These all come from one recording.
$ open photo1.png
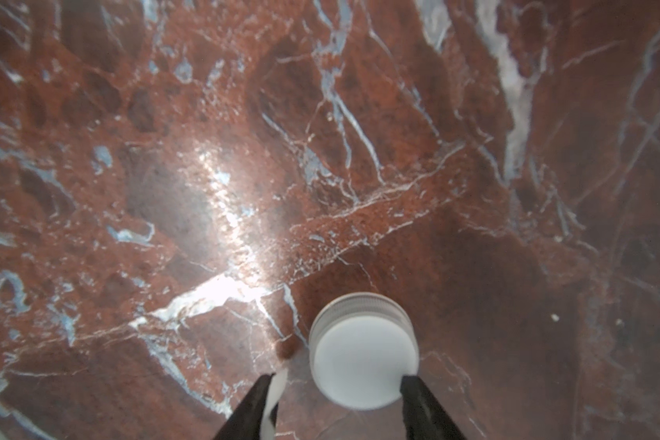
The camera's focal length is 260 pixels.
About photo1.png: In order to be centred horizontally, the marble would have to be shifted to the right.
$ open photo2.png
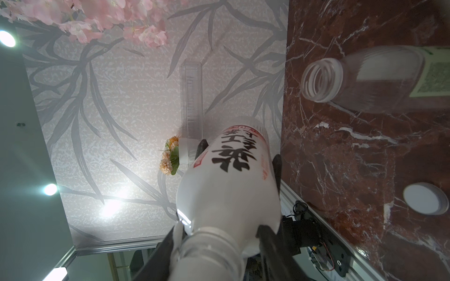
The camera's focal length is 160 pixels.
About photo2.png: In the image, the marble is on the right.
